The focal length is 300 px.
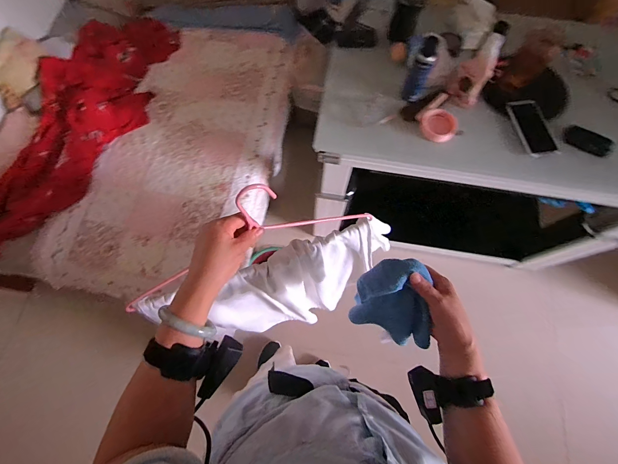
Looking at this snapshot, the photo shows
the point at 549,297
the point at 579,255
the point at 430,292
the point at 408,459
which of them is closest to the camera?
the point at 408,459

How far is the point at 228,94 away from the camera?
1181mm

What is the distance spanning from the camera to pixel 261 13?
132.4cm

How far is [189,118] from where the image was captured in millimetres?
1137

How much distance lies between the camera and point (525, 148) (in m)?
0.755

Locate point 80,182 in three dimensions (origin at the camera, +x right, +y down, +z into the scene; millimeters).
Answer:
(-804, -174, 1057)

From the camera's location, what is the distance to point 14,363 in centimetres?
110.1

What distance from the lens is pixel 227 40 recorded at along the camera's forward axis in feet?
4.290

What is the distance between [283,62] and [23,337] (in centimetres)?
145.4

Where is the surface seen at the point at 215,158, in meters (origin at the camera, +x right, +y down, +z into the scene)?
(-0.338, -0.264, 1.080)

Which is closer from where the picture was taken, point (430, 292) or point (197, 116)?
point (430, 292)

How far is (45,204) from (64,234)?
137 millimetres

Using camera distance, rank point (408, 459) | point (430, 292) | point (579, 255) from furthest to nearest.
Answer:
1. point (579, 255)
2. point (430, 292)
3. point (408, 459)

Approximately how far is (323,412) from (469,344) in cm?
22.7

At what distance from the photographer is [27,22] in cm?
115.8

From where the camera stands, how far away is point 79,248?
987mm

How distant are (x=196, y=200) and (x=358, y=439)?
93.4cm

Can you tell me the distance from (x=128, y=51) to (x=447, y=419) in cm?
152.8

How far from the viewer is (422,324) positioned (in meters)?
0.452

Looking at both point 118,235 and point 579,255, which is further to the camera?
point 579,255

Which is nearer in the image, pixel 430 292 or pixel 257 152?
pixel 430 292

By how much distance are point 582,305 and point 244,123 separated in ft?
6.200

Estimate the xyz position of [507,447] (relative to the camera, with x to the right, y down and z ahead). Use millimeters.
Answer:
(251, 272, 380)
